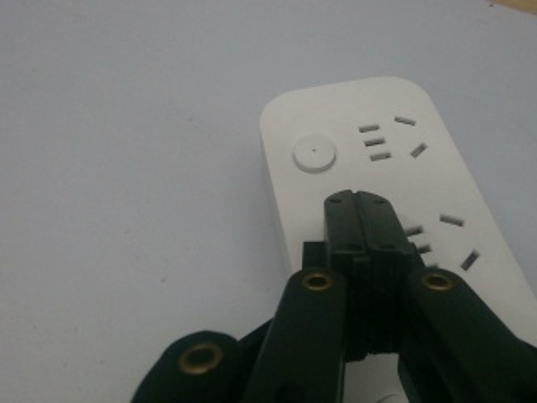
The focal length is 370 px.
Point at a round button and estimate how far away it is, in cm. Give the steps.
Position in the image: (314, 155)
Edges: (292, 153), (334, 153)
Size in pixels = 334 - 292 = 42 px
Actual size ≈ 1.4 cm
Depth = focal length * actual size / size in pixels = 370 * 1.4 / 42 = 12.3 cm
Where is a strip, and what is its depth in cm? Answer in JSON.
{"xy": [339, 126], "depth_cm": 13.1}
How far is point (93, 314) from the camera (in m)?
0.127
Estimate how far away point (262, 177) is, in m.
0.157
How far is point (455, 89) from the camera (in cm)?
18.8
